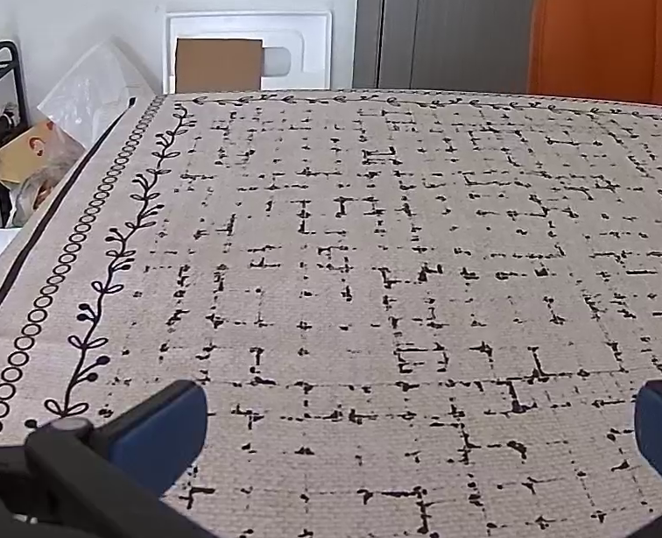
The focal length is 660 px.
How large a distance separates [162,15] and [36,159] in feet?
1.73

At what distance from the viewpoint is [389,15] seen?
1.71m

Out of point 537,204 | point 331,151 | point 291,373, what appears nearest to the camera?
point 291,373

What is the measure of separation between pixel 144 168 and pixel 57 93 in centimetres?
134.3

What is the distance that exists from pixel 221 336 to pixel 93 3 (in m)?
1.68

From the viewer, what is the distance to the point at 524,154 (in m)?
0.49

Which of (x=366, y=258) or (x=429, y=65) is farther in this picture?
(x=429, y=65)

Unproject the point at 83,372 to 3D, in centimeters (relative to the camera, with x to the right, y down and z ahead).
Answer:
(-11.9, 5.0, 29.3)

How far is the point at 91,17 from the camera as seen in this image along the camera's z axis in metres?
1.69

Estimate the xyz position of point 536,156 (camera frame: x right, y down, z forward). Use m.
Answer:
(0.161, -0.089, 0.491)

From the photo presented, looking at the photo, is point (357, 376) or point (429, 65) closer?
point (357, 376)

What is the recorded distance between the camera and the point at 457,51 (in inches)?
69.45

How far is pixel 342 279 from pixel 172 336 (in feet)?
0.32

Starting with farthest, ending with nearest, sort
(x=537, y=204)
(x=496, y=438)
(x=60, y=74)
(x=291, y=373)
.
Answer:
(x=60, y=74) → (x=537, y=204) → (x=291, y=373) → (x=496, y=438)

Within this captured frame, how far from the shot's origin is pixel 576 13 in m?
0.77

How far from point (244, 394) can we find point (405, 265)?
125 mm

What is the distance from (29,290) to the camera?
339 mm

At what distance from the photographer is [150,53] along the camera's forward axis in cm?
175.5

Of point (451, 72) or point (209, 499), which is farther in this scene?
point (451, 72)

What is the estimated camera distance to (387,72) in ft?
5.90

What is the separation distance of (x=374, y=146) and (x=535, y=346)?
0.24 metres

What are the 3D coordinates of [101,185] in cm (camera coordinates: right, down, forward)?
(-16.4, -5.6, 43.9)

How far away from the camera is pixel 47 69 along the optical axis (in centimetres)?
176.0
